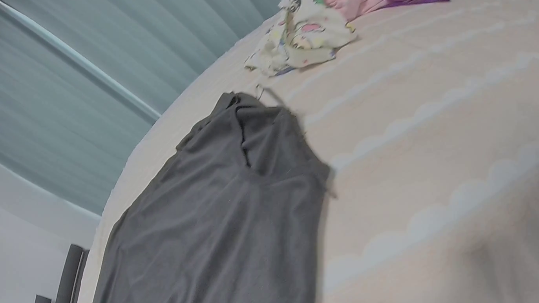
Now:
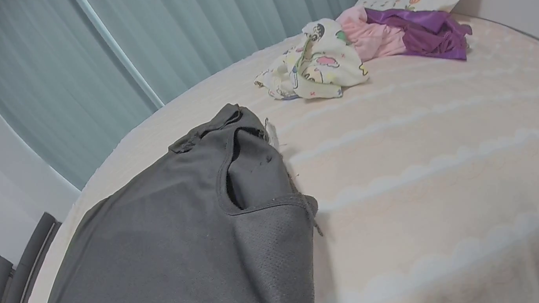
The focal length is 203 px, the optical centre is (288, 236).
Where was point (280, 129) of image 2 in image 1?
[283, 98]
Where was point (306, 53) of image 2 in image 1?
[288, 25]
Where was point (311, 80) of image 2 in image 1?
[301, 48]
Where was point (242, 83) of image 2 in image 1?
[232, 71]
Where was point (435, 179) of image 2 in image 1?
[451, 111]
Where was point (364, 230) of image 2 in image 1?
[393, 172]
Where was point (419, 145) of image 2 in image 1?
[427, 83]
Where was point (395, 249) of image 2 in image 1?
[430, 183]
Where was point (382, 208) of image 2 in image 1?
[406, 147]
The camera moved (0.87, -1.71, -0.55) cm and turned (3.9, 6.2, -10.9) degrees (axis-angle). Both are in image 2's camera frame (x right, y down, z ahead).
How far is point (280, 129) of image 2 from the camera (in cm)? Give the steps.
In image 1: (283, 98)
Lens distortion: too large to triangulate
Depth by eye ≈ 25.1 cm
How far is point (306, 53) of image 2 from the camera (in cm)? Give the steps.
In image 1: (288, 25)
Lens distortion: too large to triangulate
Depth by eye ≈ 24.4 cm
